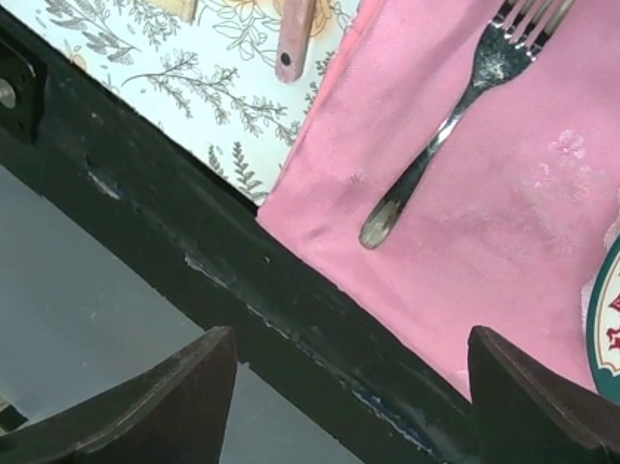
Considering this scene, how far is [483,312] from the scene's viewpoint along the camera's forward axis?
283mm

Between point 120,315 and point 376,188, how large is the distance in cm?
28.3

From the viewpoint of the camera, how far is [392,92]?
0.822 feet

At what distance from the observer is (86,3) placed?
0.340 metres

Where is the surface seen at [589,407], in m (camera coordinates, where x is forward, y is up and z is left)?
(0.087, -0.028, -0.044)

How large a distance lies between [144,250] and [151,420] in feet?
1.119

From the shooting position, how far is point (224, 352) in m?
0.140

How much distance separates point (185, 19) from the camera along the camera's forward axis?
1.008 ft

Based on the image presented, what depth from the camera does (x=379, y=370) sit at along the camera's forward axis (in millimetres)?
352

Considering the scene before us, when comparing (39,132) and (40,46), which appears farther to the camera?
(39,132)

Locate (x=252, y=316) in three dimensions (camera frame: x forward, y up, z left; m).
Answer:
(0.389, -0.057, 0.038)

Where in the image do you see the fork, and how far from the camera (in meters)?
[474,89], 0.236 meters

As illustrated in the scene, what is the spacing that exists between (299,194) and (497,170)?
10.1cm

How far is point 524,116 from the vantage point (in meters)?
0.232

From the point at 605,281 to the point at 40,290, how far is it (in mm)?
474

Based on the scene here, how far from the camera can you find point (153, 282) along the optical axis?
43.2 centimetres

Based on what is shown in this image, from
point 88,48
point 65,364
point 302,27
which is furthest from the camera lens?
point 65,364

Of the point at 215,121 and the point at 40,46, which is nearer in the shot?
the point at 215,121
